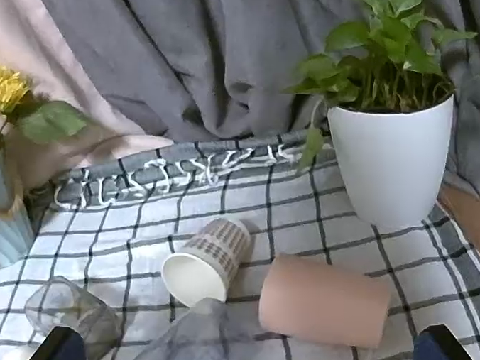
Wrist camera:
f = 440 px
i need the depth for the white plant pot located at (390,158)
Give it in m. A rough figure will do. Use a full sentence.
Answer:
Looking through the camera, the white plant pot located at (390,158) is about 0.42m away.
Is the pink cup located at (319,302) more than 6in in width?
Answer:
no
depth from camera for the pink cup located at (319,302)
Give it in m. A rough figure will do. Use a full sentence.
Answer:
Looking through the camera, the pink cup located at (319,302) is about 0.35m away.
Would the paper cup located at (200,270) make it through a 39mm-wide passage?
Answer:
no
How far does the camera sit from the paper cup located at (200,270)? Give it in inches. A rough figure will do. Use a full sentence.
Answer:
Measured from the camera, the paper cup located at (200,270) is 16in away.
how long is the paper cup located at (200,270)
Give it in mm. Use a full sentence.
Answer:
The object referred to as the paper cup located at (200,270) is roughly 107mm long.
